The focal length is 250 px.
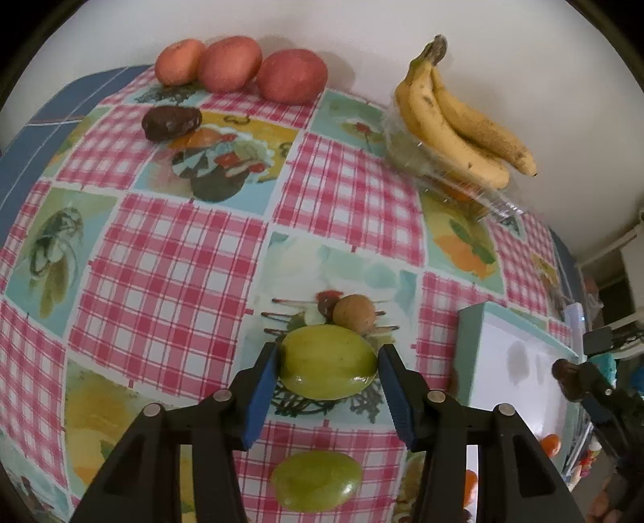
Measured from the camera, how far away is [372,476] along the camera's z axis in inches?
5.10

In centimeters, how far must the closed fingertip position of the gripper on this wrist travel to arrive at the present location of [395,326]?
6.5

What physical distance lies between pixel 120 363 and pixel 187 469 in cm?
7.5

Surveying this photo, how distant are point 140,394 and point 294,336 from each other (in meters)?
0.104

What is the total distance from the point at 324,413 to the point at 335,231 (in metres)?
0.125

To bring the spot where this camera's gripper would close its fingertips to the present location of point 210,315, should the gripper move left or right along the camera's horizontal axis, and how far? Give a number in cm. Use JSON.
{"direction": "left", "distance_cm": 6.9}

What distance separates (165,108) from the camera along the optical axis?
0.134 meters

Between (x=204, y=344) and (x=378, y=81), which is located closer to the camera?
(x=204, y=344)

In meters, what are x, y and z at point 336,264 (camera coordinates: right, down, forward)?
(0.007, -0.012, 0.170)

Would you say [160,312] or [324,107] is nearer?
[160,312]

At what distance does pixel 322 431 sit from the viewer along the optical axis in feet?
0.436

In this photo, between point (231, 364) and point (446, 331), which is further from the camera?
point (446, 331)

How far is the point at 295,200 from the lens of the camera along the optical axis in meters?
0.176

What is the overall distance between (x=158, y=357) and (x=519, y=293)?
349mm

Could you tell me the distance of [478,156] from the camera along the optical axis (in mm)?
185

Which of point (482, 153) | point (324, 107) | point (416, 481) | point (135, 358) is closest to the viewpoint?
point (135, 358)

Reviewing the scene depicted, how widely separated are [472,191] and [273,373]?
237 mm

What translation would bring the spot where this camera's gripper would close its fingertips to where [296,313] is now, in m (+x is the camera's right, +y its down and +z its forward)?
(-0.019, -0.016, 0.023)

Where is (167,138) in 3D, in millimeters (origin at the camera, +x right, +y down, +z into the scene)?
(-134, -122, 150)

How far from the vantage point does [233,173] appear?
0.168 m

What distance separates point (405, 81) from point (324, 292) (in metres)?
0.215

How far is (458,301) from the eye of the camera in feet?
0.636

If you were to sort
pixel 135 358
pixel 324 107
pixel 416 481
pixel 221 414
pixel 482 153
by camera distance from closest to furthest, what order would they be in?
pixel 221 414 → pixel 135 358 → pixel 416 481 → pixel 482 153 → pixel 324 107

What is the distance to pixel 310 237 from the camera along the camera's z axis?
17.0 cm

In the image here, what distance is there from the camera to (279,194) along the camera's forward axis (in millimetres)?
174

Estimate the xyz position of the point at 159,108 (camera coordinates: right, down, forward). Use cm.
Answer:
(-14.0, -14.6, 13.1)

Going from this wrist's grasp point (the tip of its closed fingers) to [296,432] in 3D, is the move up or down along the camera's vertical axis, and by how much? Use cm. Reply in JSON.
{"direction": "down", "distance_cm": 5.5}
